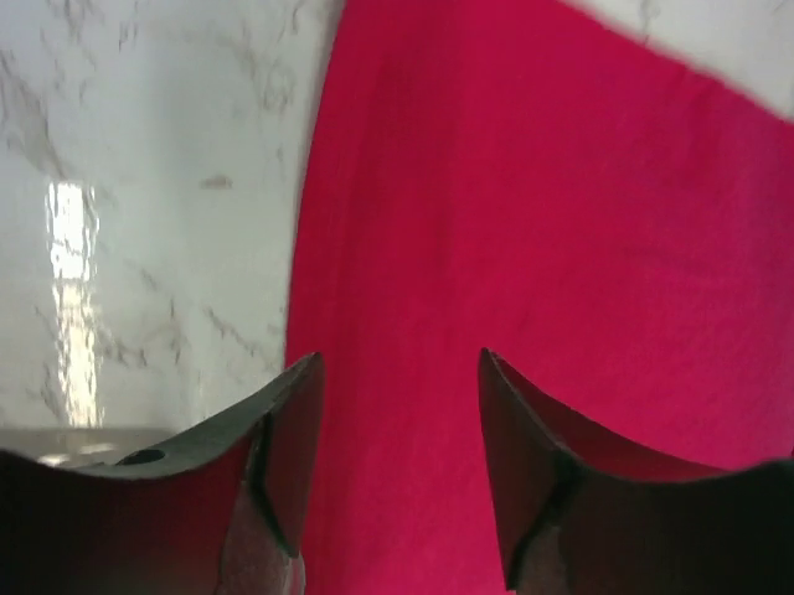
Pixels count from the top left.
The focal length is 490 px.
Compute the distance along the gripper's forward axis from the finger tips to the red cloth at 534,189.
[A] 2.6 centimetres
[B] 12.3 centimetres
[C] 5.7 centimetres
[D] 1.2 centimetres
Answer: B
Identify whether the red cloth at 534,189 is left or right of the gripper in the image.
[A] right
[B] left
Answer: A
